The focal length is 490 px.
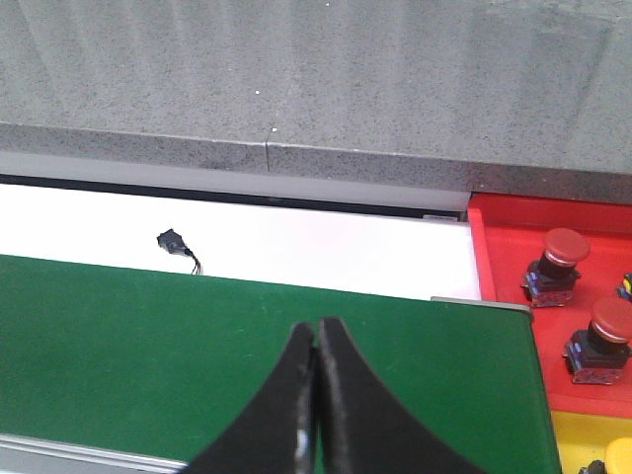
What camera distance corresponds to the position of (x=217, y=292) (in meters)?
0.398

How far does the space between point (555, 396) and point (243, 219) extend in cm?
35.5

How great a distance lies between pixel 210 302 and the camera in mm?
391

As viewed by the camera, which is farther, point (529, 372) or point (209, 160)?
point (209, 160)

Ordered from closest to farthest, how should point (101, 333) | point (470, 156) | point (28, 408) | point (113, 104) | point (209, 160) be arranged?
point (28, 408) < point (101, 333) < point (470, 156) < point (209, 160) < point (113, 104)

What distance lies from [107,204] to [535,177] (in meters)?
0.481

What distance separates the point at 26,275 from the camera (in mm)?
414

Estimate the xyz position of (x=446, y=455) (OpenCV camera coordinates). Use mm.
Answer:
(17, 29, 62)

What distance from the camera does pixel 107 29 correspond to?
73.8 cm

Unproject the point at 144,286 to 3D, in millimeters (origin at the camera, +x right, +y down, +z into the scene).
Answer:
(-139, 50, 404)

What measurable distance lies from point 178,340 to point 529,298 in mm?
330

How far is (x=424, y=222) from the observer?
1.838 ft

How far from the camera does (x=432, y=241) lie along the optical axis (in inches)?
21.22

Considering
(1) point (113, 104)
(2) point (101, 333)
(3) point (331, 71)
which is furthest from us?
(3) point (331, 71)

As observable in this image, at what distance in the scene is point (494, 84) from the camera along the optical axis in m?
0.609

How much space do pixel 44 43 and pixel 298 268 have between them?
1.685ft

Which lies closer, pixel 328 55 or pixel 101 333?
pixel 101 333

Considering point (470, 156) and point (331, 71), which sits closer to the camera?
point (470, 156)

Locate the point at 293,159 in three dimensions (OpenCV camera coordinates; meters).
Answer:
(-0.020, -0.071, 0.518)

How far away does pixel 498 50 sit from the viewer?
680 millimetres

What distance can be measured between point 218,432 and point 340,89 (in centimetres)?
42.4

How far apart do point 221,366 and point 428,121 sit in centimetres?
34.8

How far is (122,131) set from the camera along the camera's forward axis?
0.528 metres
